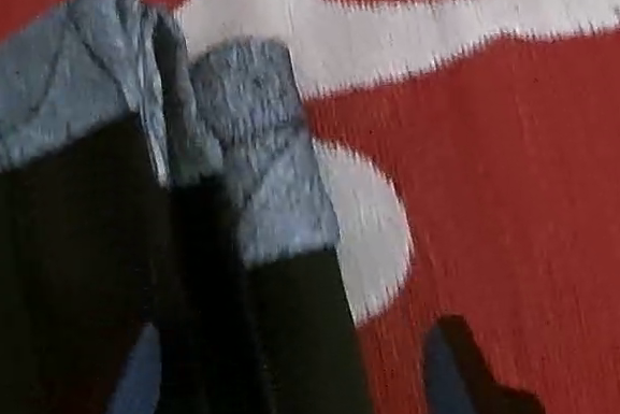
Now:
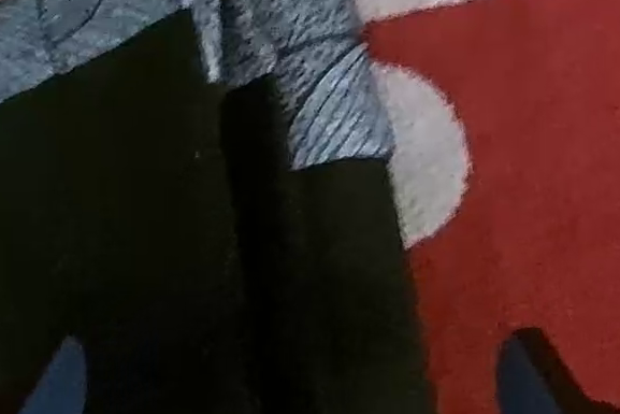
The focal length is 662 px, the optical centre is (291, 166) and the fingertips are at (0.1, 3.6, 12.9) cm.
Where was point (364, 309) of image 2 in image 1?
[322, 396]
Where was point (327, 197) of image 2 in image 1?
[279, 293]
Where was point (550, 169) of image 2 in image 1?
[492, 242]
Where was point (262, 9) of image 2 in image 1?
[206, 101]
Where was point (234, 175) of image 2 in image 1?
[187, 276]
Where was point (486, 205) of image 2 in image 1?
[430, 281]
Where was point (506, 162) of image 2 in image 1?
[448, 237]
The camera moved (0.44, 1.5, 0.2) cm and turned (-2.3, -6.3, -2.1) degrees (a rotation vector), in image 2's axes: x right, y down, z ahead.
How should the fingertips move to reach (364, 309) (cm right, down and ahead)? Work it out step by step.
In image 1: (322, 396)
Lens distortion: too large to triangulate
Estimated depth ≈ 14.1 cm
Right of the camera = (x - centre x) * depth / focal length = (364 - 291) * 14.1 / 662 = 1.6 cm
Down from the camera = (y - centre y) * depth / focal length = (309 - 166) * 14.1 / 662 = 3.0 cm
Offset = (right, down, depth) - fingertips = (1.6, 3.0, 14.1) - (0.1, 3.6, 12.9) = (1.5, -0.6, 1.2) cm
Is that point where the fingertips would close? maybe
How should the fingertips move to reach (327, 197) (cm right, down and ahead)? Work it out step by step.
In image 1: (279, 293)
Lens distortion: small
Corrected for the turn = (279, 293) rotated by (2.3, 6.3, 2.1) degrees = (348, 267)
Disparity in y = 267 - 197 = 70 px
Pixels from centre = 267 - 166 = 101 px
Depth = (focal length * move down - pixels from centre * move ahead) / disparity = (662 * 1.5 - 101 * 0.2) / 70 = (993 - 20.2) / 70 = 972.8 / 70 = 13.9 cm
Right of the camera = (x - centre x) * depth / focal length = (327 - 291) * 13.9 / 662 = 0.8 cm
Down from the camera = (y - centre y) * depth / focal length = (197 - 166) * 13.9 / 662 = 0.7 cm
Offset = (right, down, depth) - fingertips = (0.8, 0.7, 13.9) - (0.1, 3.6, 12.9) = (0.7, -2.9, 1.0) cm
Is that point where the fingertips would close? no
